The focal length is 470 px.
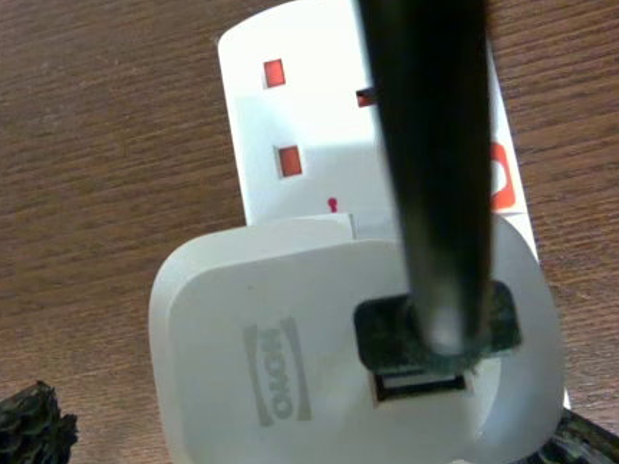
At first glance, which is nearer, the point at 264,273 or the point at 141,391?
the point at 264,273

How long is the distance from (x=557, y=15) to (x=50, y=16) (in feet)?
0.535

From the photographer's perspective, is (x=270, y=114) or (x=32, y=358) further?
(x=32, y=358)

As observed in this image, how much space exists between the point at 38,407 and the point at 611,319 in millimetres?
140

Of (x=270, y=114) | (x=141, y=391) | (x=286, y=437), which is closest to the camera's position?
(x=286, y=437)

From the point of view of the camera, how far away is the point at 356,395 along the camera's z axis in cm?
7.6

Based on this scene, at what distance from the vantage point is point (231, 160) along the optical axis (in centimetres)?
14.5

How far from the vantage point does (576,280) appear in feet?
0.427

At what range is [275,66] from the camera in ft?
0.389

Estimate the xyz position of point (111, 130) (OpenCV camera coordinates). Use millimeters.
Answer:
(-66, -34, 152)

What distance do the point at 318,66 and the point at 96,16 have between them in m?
0.090

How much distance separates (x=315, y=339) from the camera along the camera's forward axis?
7.8 centimetres

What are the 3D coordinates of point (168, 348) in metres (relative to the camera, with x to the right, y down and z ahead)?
(-0.025, 0.021, 0.081)

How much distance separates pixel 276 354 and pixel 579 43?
125 mm

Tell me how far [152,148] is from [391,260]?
0.100 meters

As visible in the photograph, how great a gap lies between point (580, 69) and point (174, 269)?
0.410 ft

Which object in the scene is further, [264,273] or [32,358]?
[32,358]

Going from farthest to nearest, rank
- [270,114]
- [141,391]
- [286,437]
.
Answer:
[141,391] → [270,114] → [286,437]

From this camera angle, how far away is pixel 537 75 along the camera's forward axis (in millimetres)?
136

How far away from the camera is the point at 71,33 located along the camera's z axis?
0.157m

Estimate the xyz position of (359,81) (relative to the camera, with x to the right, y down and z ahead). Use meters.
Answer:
(0.012, -0.037, 0.116)

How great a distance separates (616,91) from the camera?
0.439ft

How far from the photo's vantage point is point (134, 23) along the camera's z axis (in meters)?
0.154
